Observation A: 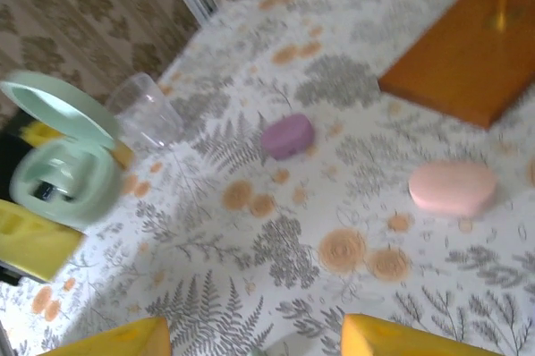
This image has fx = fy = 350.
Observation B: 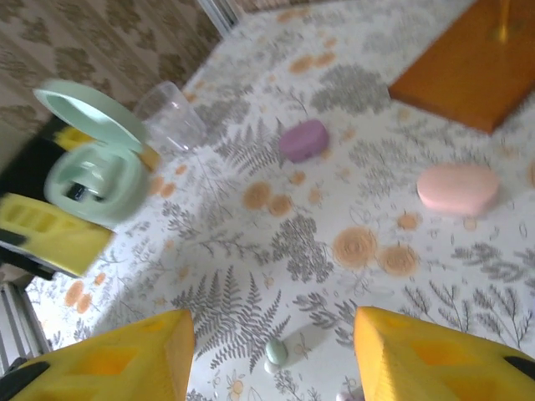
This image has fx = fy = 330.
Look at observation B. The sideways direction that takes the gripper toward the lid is left.
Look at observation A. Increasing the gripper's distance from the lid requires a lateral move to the right.
